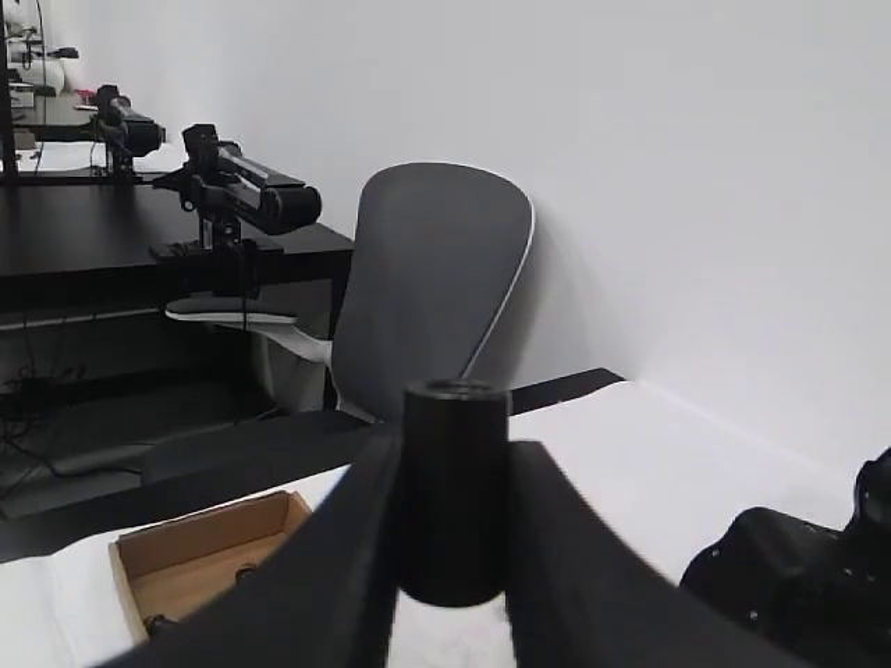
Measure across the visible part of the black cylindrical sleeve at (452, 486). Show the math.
Actual span ≈ 3.3 cm
Endpoints: (448, 607), (457, 382)
Apparent span = √((457 − 448)² + (607 − 382)²) = 225 px
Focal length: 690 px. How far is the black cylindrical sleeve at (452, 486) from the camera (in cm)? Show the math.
Depth = focal length × actual span ÷ apparent span = 690 × 3.3 ÷ 225 = 10.1 cm
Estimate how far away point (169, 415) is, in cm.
214.9
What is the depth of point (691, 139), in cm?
91.4
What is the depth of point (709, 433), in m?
0.914
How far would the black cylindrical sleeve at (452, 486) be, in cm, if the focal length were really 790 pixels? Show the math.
Depth = focal length × actual span ÷ apparent span = 790 × 3.3 ÷ 225 = 11.6 cm
